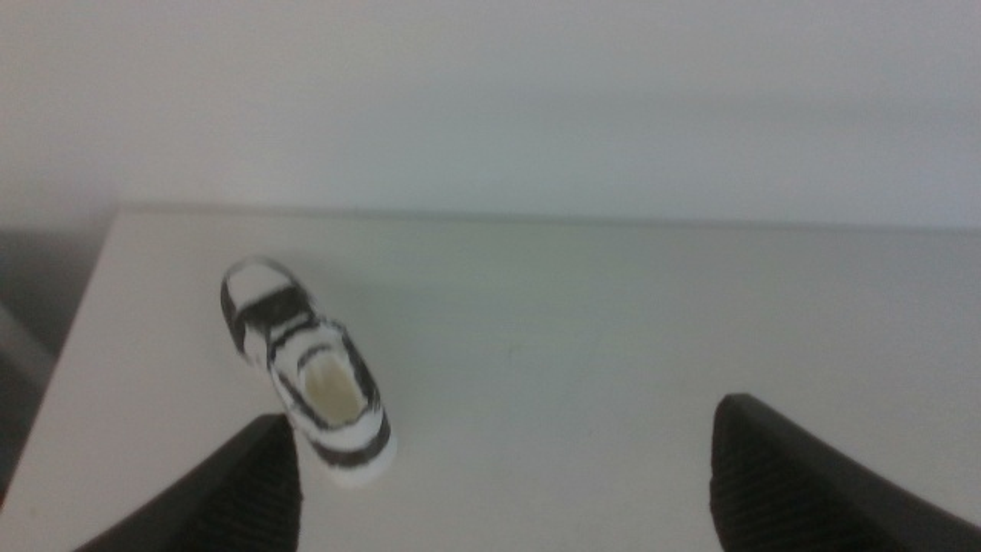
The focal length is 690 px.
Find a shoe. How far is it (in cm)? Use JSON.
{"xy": [295, 344], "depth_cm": 38.3}
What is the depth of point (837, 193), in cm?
56.1
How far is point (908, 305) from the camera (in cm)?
55.9
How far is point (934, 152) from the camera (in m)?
0.528
